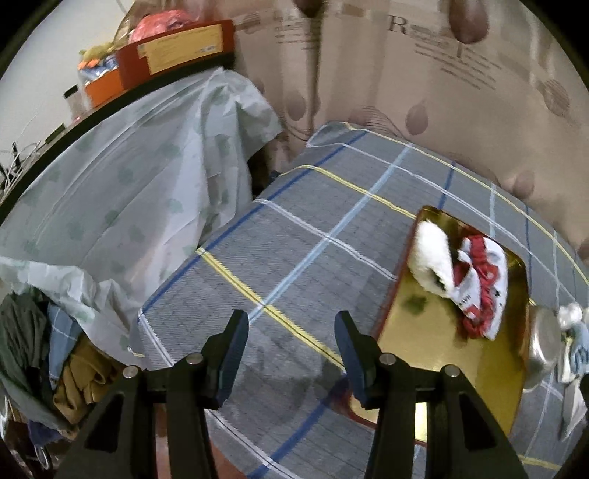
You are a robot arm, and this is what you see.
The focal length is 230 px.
Input: Depth of the spot at [292, 291] from the viewer, in cm?
Output: 22.3 cm
Input: How far into the scene is the spot at [440, 355], counting from the camera, in cm?
Output: 17.1 cm
Input: Where along the depth axis is the spot at [415, 210], counting from the camera, in cm?
Output: 28.6 cm
